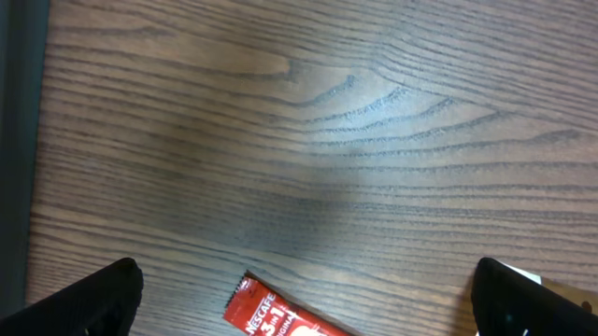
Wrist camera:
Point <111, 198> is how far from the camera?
19.1 centimeters
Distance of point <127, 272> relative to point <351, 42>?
16.0 centimeters
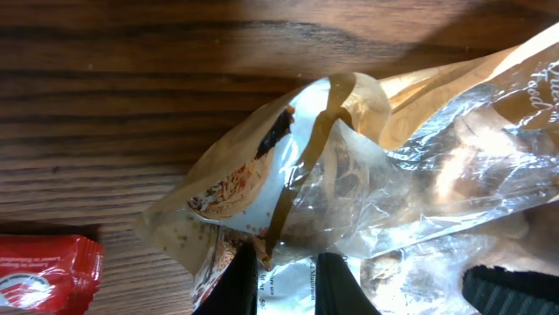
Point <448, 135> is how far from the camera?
9.6 centimeters
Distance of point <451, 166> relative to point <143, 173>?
10.6 centimeters
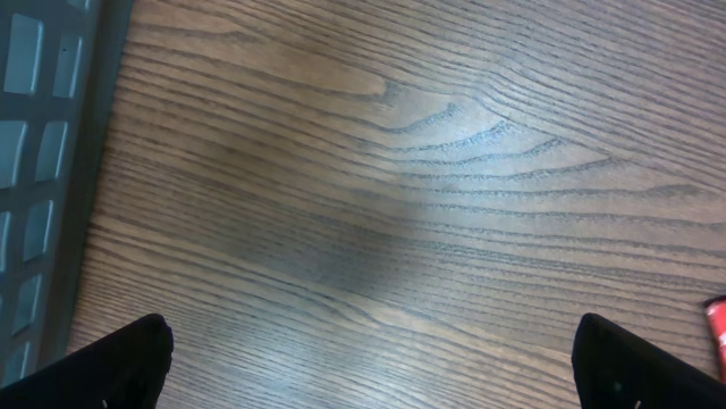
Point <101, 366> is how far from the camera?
6.8 centimeters
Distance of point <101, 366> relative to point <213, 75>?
16.8 centimeters
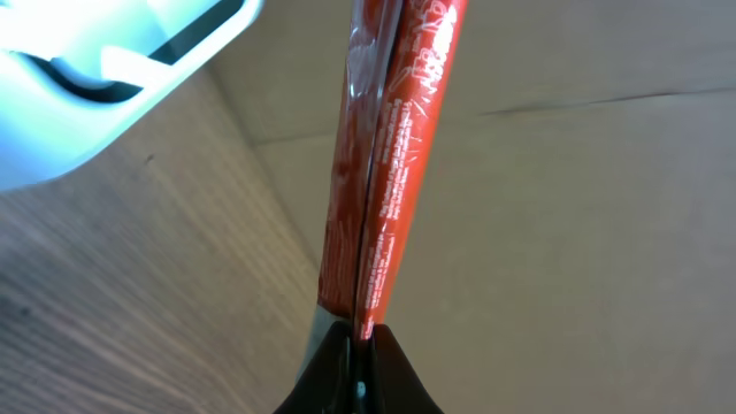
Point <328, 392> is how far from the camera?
6.0 centimeters
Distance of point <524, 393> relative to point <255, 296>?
32.2 centimeters
